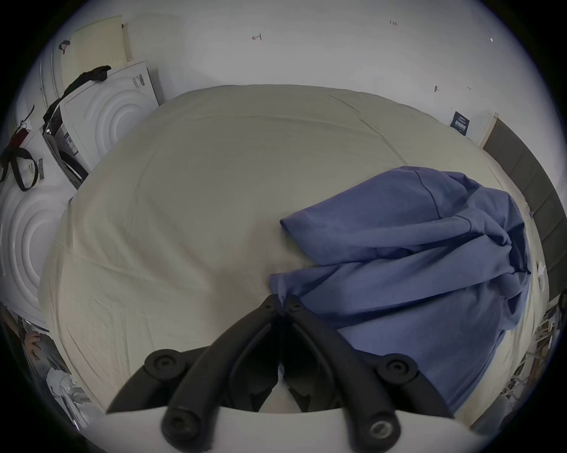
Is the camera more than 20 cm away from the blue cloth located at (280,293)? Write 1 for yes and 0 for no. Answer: 0
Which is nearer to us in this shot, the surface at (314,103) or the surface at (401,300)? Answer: the surface at (401,300)
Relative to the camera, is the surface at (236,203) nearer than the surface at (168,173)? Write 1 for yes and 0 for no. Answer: 1
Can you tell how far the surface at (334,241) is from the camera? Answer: 13.8 cm
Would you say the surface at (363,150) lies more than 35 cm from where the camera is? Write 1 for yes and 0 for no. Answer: 0
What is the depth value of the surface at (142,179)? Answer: 20.6 cm
